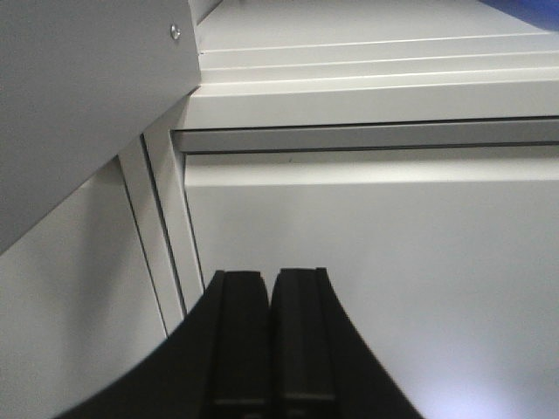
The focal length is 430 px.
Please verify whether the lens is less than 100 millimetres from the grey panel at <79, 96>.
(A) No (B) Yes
A
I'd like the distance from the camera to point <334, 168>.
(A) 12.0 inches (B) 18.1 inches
A
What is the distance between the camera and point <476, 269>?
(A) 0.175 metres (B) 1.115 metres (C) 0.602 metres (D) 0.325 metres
D
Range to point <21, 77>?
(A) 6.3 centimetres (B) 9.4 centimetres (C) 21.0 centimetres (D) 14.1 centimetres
D
